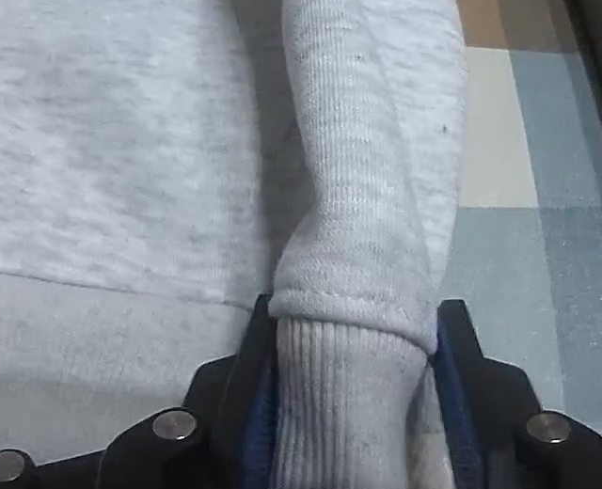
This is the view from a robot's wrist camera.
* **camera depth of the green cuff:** Green cuff not found.
